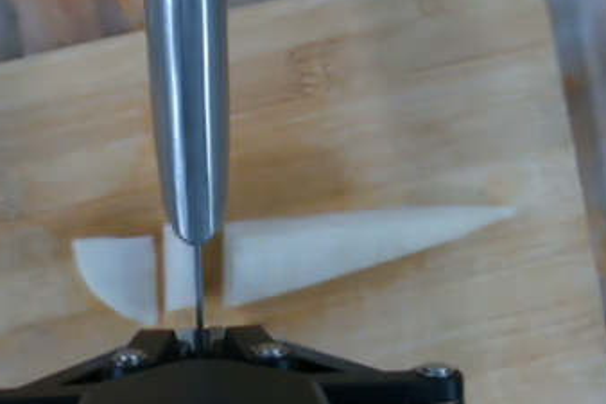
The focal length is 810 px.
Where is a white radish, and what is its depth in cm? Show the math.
Position in the image: (285, 252)
Opposite edges: (225, 267), (467, 206)
Apparent size = √((467 − 225)² + (267 − 206)²) = 250 px
True size ≈ 9.9 cm
Depth = focal length × true size ÷ apparent size = 810 × 9.9 ÷ 250 = 32.1 cm
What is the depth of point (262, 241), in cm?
29.0
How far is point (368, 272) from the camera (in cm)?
31.6
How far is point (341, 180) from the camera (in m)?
0.31
